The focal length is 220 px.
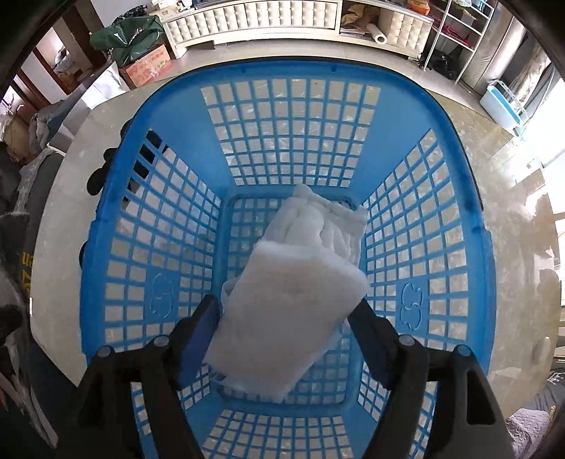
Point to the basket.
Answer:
[417,197]

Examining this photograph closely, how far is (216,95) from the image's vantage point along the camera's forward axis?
0.333 ft

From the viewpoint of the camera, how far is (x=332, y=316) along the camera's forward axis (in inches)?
3.58

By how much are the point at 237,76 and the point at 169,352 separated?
136mm

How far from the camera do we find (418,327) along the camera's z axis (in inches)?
4.40

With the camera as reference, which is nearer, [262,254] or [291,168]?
[262,254]

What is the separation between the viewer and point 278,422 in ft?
0.48

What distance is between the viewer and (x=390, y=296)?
151 millimetres

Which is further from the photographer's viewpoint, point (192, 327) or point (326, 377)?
point (326, 377)

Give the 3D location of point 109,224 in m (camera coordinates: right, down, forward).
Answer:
(-0.073, -0.007, 0.069)

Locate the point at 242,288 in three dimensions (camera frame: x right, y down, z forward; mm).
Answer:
(-19, 21, 95)

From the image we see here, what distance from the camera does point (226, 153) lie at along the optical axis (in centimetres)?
15.3

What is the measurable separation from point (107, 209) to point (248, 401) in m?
0.18

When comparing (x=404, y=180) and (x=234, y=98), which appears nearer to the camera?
(x=234, y=98)

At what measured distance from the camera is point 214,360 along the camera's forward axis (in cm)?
10.1

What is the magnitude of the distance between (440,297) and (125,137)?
0.18m

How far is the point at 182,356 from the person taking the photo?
0.210 ft

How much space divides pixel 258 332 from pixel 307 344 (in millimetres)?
24
